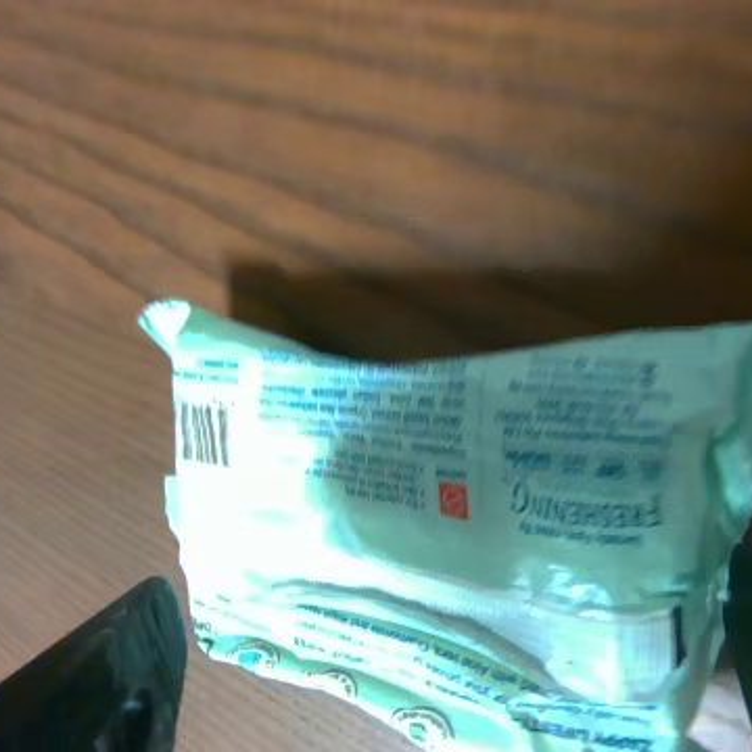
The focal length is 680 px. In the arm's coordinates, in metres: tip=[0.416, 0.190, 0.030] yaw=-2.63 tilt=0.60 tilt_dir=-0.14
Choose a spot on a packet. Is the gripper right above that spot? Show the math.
Packet: at (460, 502)
Where the gripper would land: (467, 592)
Offset right in the image ≈ -0.001 m
Offset up in the image ≈ 0.014 m
Image right, in the arm's axes = (cos(yaw), sin(yaw)) = (cos(-2.63), sin(-2.63)) = (-0.872, -0.490)
Image up, in the arm's axes = (-sin(yaw), cos(yaw)) = (0.490, -0.872)
Move = offset right × image right + offset up × image up = -0.001 × (-0.872, -0.490) + 0.014 × (0.490, -0.872) = (0.008, -0.012) m
Target = tip + move = (0.416, 0.190) + (0.008, -0.012) = (0.424, 0.178) m
Length of the move = √(0.008² + (-0.012)²) = 0.014 m
Lined up (within 0.02 m)? 0.014 < 0.02, so yes
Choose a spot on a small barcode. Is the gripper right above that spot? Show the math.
Small barcode: at (205, 435)
Where the gripper would land: (467, 592)
Offset right in the image ≈ -0.053 m
Offset up in the image ≈ 0.020 m
Image right, in the arm's axes = (cos(yaw), sin(yaw)) = (cos(-2.63), sin(-2.63)) = (-0.872, -0.490)
Image up, in the arm's axes = (-sin(yaw), cos(yaw)) = (0.490, -0.872)
Move = offset right × image right + offset up × image up = -0.053 × (-0.872, -0.490) + 0.020 × (0.490, -0.872) = (0.056, 0.009) m
Target = tip + move = (0.416, 0.190) + (0.056, 0.009) = (0.472, 0.199) m
Length of the move = √(0.056² + 0.009²) = 0.057 m
Lined up (within 0.02 m)? 0.057 ≥ 0.02, so no
